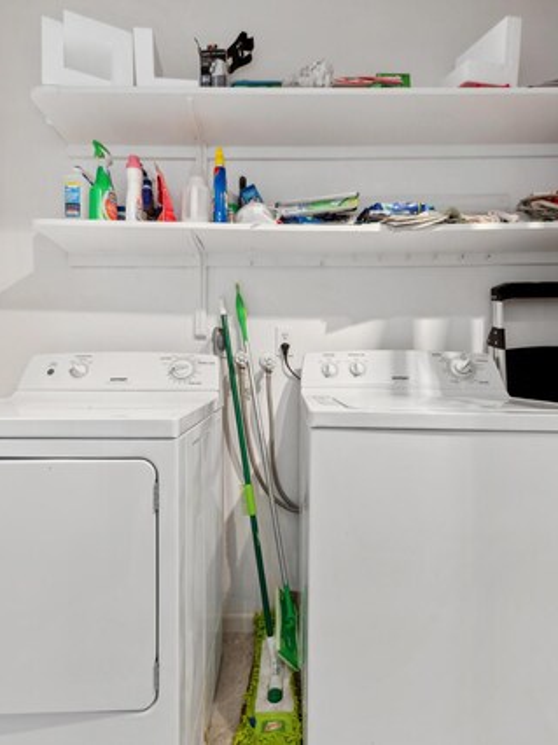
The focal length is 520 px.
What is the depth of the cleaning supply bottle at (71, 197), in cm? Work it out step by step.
Opposite edges: (73, 169), (73, 218)
Physical size ≈ 16.7 cm
Size in pixels = 218 − 169 = 49 px
Depth = focal length × physical size / size in pixels = 520 × 16.7 / 49 = 177.2 cm
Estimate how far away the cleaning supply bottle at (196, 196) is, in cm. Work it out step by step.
Opposite edges: (199, 164), (196, 223)
Physical size ≈ 21.1 cm
Size in pixels = √((199 − 196)² + (223 − 164)²) = 59 px
Depth = focal length × physical size / size in pixels = 520 × 21.1 / 59 = 186.0 cm
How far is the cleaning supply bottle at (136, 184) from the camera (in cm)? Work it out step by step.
Opposite edges: (135, 155), (135, 222)
Physical size ≈ 23.3 cm
Size in pixels = 222 − 155 = 67 px
Depth = focal length × physical size / size in pixels = 520 × 23.3 / 67 = 180.8 cm
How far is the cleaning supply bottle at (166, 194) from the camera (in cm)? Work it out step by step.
Opposite edges: (161, 169), (163, 222)
Physical size ≈ 18.7 cm
Size in pixels = √((163 − 161)² + (222 − 169)²) = 53 px
Depth = focal length × physical size / size in pixels = 520 × 18.7 / 53 = 183.5 cm
